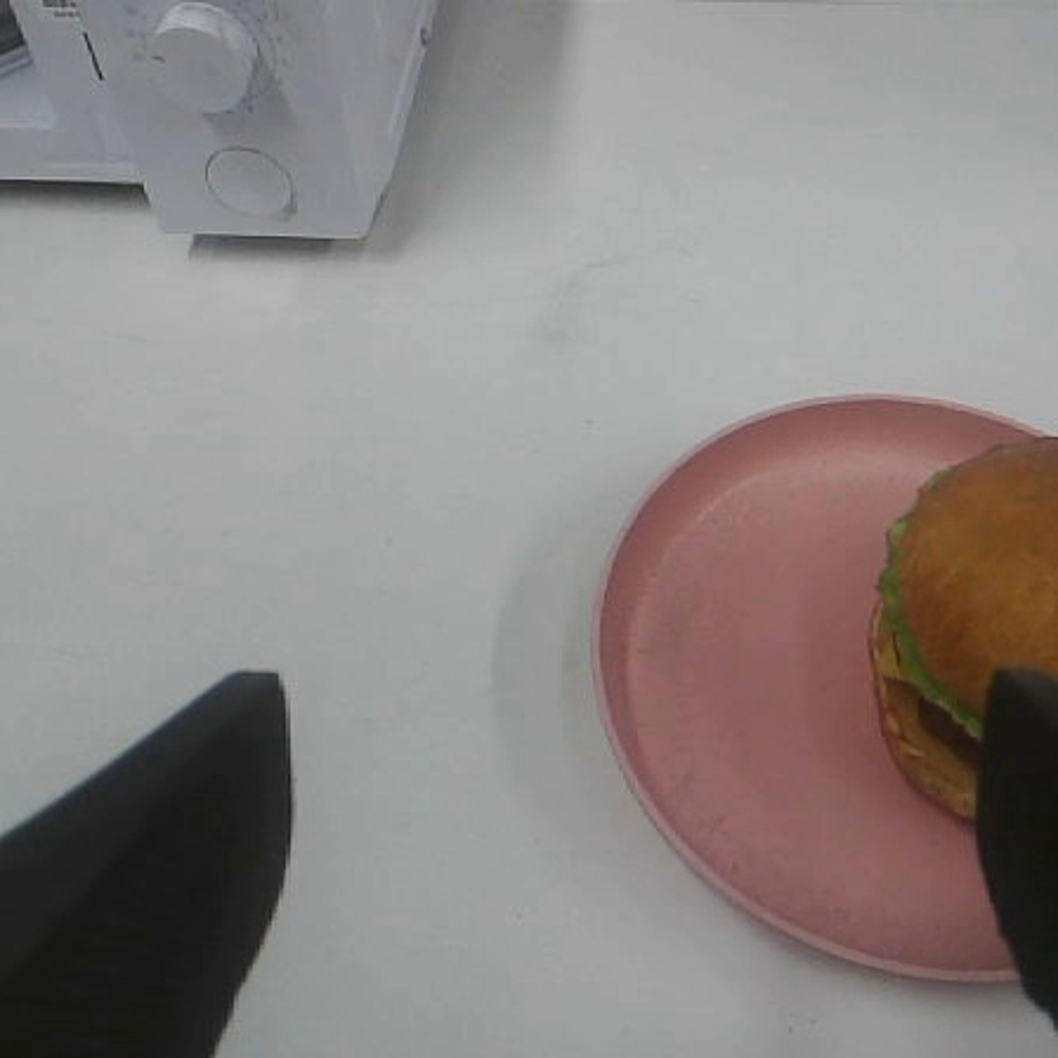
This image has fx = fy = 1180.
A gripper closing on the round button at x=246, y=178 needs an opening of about 0.035 m.
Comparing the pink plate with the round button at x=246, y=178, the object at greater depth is the round button.
